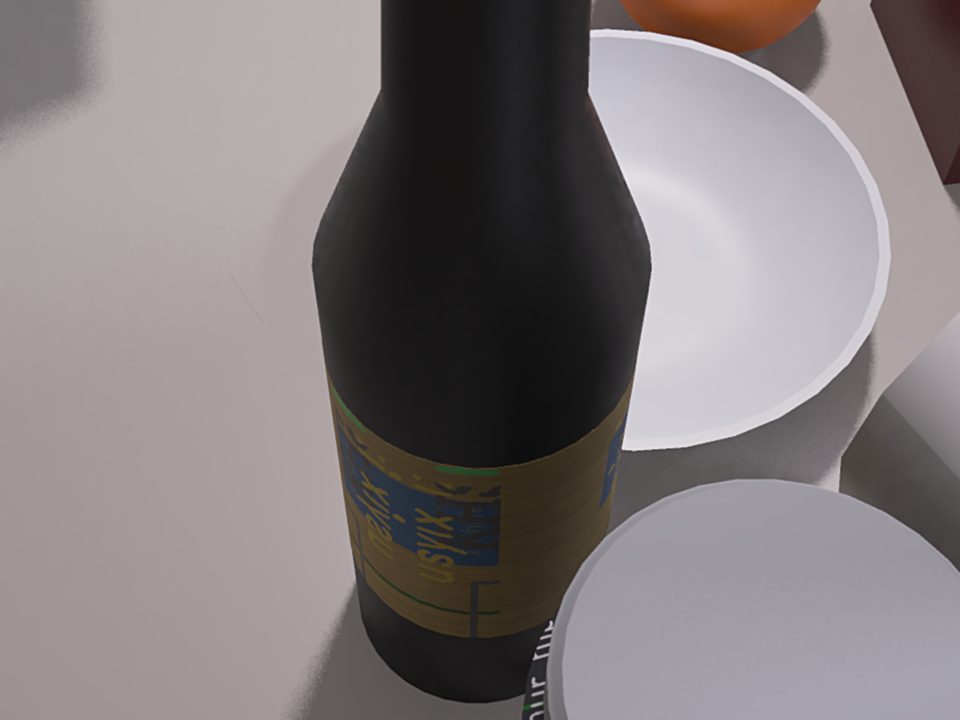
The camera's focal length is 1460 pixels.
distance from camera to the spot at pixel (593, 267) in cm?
23.4
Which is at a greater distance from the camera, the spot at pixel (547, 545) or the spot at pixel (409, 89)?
spot at pixel (547, 545)
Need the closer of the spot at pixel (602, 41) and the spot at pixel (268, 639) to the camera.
spot at pixel (268, 639)
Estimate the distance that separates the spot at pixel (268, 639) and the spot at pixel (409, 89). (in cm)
19.5
